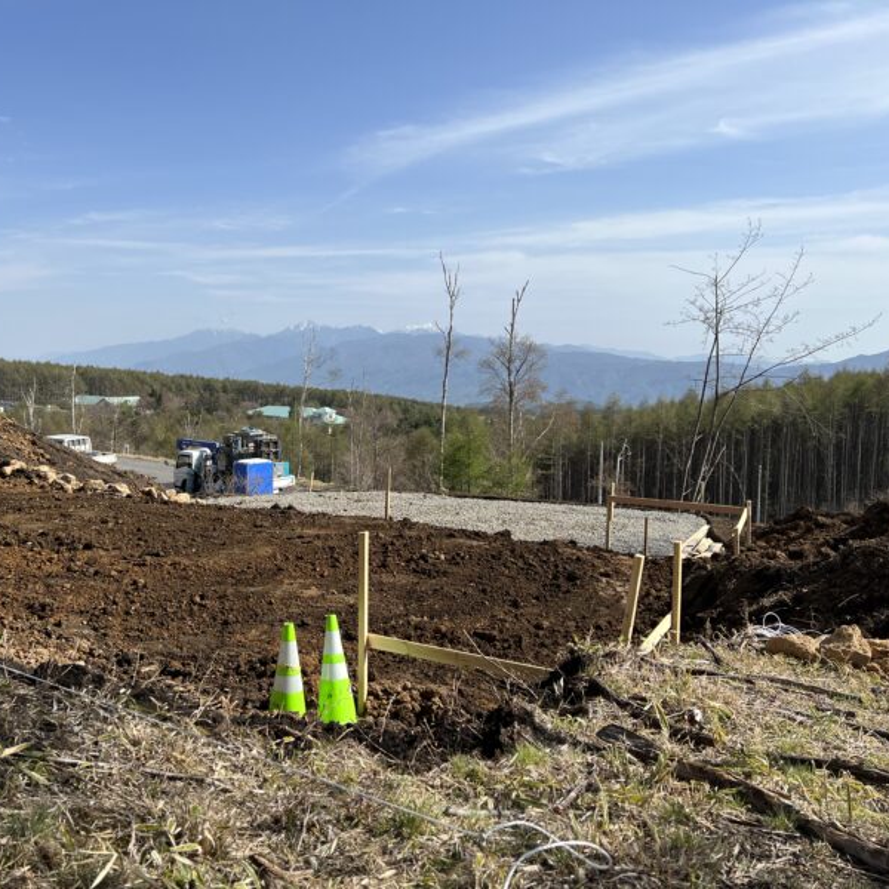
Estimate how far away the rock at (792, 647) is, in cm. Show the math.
Endpoints: (764, 642), (819, 654)
Actual span: about 36.9 cm
Span in pixels = sqrt((819 - 764)^2 + (654 - 642)^2) = 56 px
Focal length: about 810 px
Depth = focal length * actual span / span in pixels = 810 * 36.9 / 56 = 533.7 cm
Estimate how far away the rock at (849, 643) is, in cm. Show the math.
Endpoints: (818, 648), (871, 648)
Actual span: about 34.5 cm
Span in pixels = 871 - 818 = 53 px
Depth = focal length * actual span / span in pixels = 810 * 34.5 / 53 = 527.3 cm
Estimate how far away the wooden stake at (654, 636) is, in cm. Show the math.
Endpoints: (671, 613), (639, 654)
Actual span: about 32.4 cm
Span in pixels = sqrt((671 - 639)^2 + (654 - 613)^2) = 52 px
Depth = focal length * actual span / span in pixels = 810 * 32.4 / 52 = 504.7 cm
